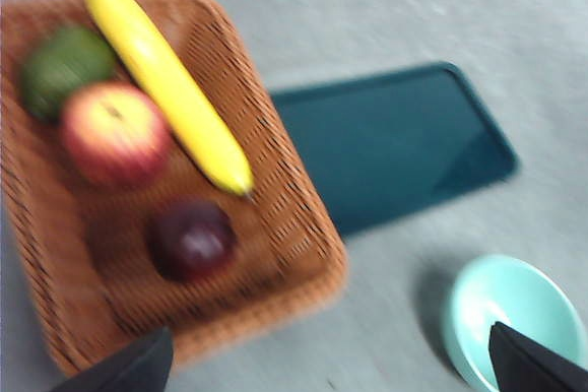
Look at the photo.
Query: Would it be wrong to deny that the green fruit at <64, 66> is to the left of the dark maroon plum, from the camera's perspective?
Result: yes
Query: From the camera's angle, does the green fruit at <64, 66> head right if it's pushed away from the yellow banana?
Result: no
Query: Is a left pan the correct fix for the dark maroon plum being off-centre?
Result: yes
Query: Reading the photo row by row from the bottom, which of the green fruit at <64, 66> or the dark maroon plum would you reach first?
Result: the dark maroon plum
